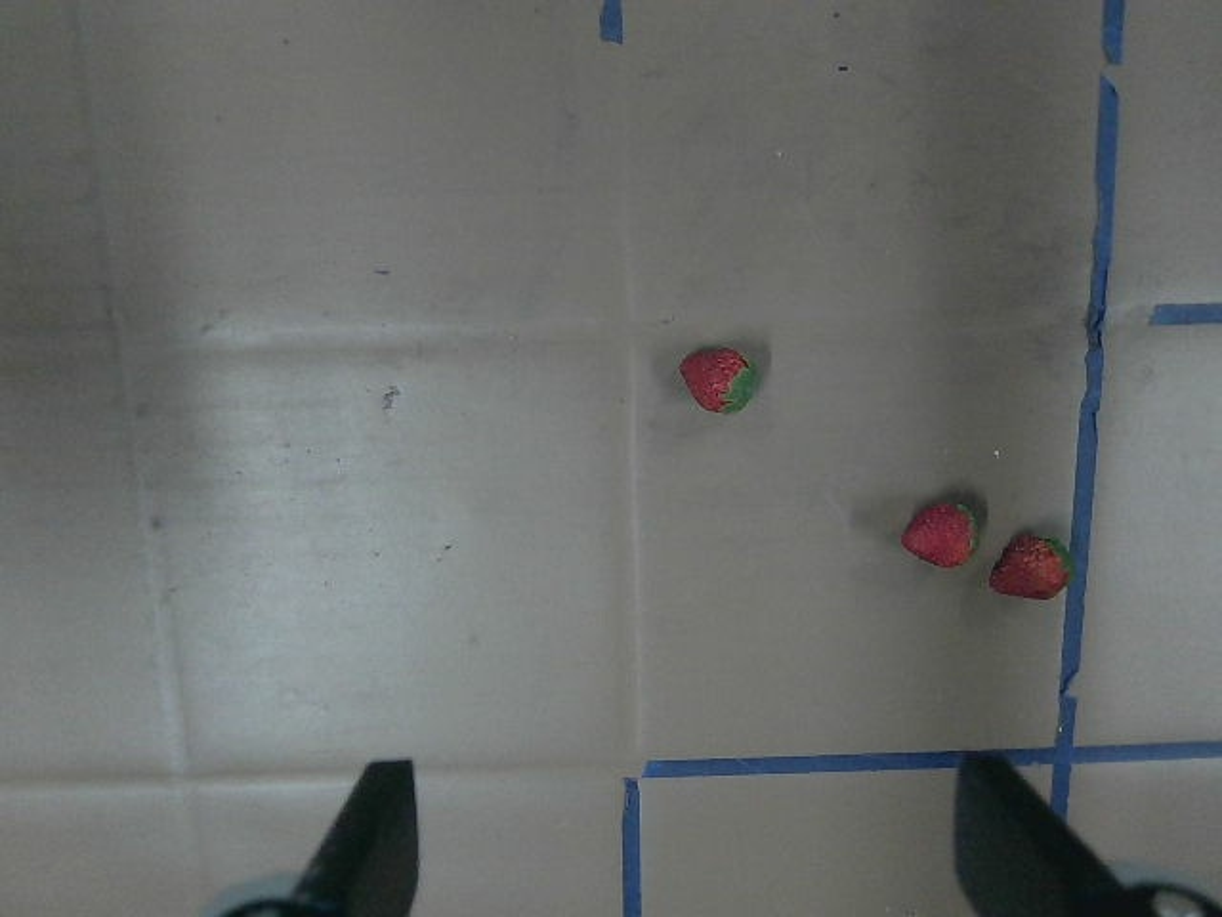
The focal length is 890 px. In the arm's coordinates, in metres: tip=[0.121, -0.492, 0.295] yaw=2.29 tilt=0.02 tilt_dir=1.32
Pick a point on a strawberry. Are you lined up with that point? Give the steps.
Strawberry: at (1033, 568)
Spot straight below the gripper: (636, 502)
Gap right in the picture ≈ 0.201 m
Gap up in the picture ≈ -0.036 m
Picture right, in the arm's axes = (cos(yaw), sin(yaw)) = (cos(2.29), sin(2.29)) = (-0.659, 0.752)
Picture up, in the arm's axes = (-sin(yaw), cos(yaw)) = (-0.752, -0.659)
Move = gap right × picture right + gap up × picture up = 0.201 × (-0.659, 0.752) + (-0.036) × (-0.752, -0.659) = (-0.105, 0.175) m
Target = tip + move = (0.121, -0.492) + (-0.105, 0.175) = (0.016, -0.317) m
Distance to move = √((-0.105)² + 0.175²) = 0.204 m
Lined up (within 0.02 m)? 0.204 ≥ 0.02, so no
